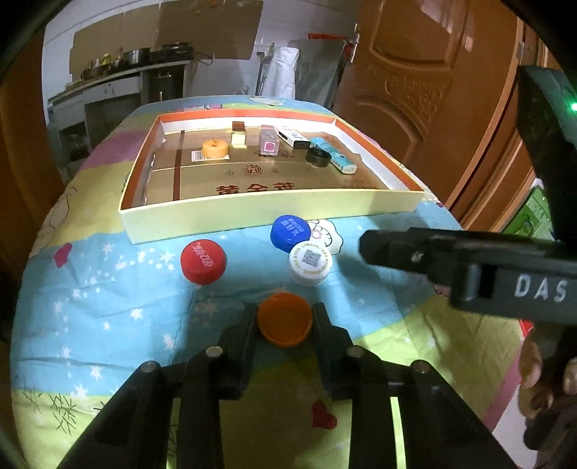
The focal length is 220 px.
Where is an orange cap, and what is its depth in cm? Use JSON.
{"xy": [285, 315], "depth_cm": 11.6}
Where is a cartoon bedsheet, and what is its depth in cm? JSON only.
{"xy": [105, 305], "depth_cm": 10.3}
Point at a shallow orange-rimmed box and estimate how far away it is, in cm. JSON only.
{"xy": [173, 219], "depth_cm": 13.6}
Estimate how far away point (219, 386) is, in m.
0.06
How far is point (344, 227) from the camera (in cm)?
19.3
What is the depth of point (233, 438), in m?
0.08
